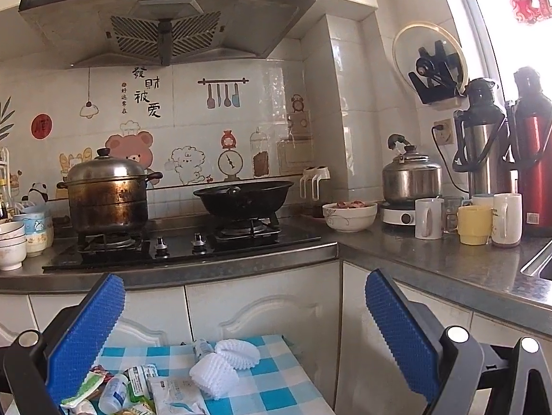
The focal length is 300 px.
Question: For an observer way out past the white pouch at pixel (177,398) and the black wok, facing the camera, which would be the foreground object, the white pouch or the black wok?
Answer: the black wok

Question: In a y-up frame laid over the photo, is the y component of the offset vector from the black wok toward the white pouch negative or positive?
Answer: negative

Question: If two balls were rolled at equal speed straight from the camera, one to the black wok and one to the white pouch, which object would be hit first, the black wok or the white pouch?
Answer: the white pouch

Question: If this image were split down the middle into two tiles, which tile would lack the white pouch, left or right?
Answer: right

